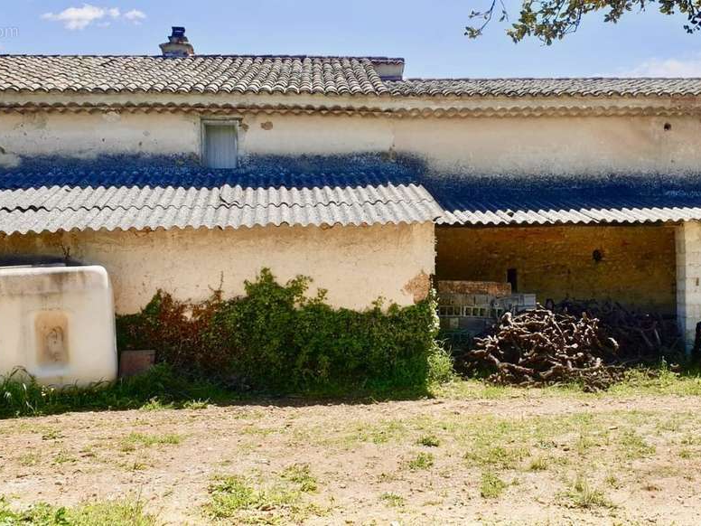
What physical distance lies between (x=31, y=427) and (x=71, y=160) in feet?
17.8

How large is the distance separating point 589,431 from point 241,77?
909 cm

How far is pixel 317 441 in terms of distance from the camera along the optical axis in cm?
646

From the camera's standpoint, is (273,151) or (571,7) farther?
(273,151)

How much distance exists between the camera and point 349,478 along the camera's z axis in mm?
5384

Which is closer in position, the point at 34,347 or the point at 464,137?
the point at 34,347

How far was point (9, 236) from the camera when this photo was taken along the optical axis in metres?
9.06

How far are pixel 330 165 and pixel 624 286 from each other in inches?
243

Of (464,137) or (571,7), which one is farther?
(464,137)

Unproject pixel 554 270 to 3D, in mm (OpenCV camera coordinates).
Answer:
(3948, 148, 12840)

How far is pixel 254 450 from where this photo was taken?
20.4ft

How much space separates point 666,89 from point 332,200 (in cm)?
701

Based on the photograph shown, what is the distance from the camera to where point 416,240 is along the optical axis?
30.0 ft

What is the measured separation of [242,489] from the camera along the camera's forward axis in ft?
16.8

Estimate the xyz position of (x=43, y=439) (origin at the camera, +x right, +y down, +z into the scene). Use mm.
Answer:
(-2923, 1692, 6730)

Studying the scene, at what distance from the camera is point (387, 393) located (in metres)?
8.56

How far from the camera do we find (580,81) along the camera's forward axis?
1428 centimetres

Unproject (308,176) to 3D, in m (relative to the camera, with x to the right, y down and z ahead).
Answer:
(-0.67, -1.41, 11.13)

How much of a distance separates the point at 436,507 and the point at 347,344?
430 cm

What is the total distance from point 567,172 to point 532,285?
2279 mm

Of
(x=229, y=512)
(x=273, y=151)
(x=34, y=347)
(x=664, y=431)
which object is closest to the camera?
(x=229, y=512)

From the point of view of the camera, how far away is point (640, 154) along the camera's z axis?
12.0 metres

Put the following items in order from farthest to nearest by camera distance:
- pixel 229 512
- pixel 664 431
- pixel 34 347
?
pixel 34 347
pixel 664 431
pixel 229 512
